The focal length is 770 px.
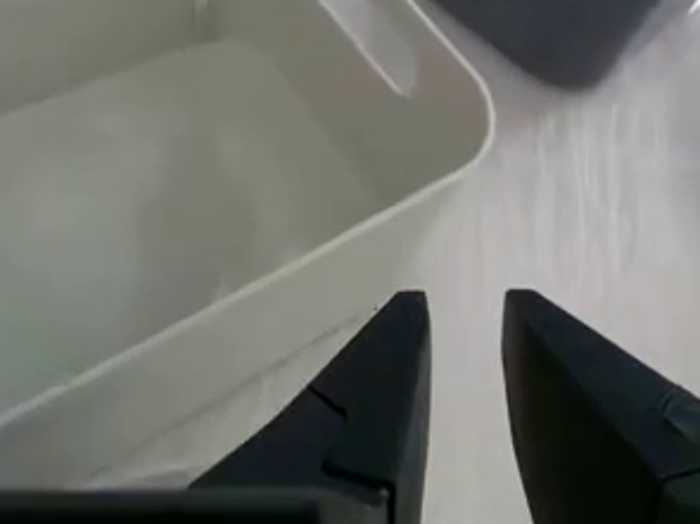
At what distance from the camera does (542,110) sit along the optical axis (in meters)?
0.301

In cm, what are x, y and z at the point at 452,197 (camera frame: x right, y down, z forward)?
(2.6, -1.6, 19.4)

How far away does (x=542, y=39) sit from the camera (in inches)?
11.49

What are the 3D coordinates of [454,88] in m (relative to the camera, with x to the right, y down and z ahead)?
(0.028, -0.046, 0.204)

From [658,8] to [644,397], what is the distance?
23.5 cm

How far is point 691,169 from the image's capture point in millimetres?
295

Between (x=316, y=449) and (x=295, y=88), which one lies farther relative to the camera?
(x=295, y=88)

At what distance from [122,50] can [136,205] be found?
5.8 cm

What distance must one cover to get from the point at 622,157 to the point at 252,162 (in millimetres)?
142

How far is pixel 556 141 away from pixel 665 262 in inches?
2.43

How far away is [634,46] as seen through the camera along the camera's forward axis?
1.027 feet

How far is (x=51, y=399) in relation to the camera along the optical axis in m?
0.156

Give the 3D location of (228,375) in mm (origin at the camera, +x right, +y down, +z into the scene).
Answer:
(-33, 31, 221)

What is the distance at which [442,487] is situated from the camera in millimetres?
231

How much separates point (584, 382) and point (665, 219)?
0.748ft

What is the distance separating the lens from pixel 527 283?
0.265 m

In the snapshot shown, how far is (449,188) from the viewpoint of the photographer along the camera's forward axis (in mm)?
184

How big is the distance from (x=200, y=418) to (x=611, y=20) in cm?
19.2

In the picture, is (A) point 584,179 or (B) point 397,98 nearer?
(B) point 397,98

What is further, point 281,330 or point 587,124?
point 587,124

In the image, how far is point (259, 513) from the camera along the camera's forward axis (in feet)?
0.119

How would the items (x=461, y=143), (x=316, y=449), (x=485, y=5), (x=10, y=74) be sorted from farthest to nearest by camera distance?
(x=485, y=5) → (x=10, y=74) → (x=461, y=143) → (x=316, y=449)

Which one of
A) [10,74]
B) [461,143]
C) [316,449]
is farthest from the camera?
[10,74]
